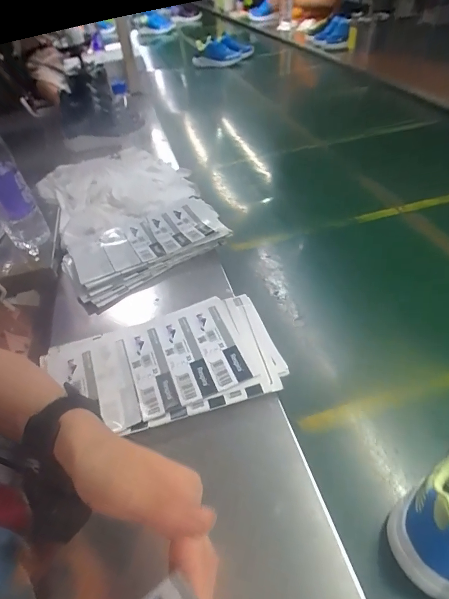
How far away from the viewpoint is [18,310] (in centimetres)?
61.5

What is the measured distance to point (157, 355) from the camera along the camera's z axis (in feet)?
1.485

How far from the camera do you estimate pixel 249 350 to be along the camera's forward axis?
1.456ft

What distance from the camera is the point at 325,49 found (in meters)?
1.778

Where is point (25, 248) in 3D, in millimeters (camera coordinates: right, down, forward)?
(-336, -86, 612)

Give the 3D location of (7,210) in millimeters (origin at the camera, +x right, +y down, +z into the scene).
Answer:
(-342, -139, 570)

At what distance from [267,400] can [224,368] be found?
63mm

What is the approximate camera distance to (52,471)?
277 millimetres

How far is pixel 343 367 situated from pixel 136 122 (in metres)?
0.837

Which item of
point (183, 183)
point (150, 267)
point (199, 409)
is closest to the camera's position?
point (199, 409)

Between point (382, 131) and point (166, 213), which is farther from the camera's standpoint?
point (382, 131)

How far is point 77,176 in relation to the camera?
74.6 centimetres

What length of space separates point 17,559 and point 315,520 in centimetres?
24.9

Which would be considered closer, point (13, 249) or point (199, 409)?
point (199, 409)

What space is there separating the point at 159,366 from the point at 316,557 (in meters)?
0.249

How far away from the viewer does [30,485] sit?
0.272 m

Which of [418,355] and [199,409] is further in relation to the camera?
[418,355]

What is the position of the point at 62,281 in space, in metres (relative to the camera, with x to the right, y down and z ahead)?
(-0.272, -0.030, 0.609)

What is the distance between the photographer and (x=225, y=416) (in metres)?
0.386

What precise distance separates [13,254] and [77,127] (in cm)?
53.1

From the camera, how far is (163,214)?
67.2cm

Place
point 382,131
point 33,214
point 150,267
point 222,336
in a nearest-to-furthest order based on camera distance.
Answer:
point 222,336 → point 150,267 → point 33,214 → point 382,131

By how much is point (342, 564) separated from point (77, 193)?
2.385ft
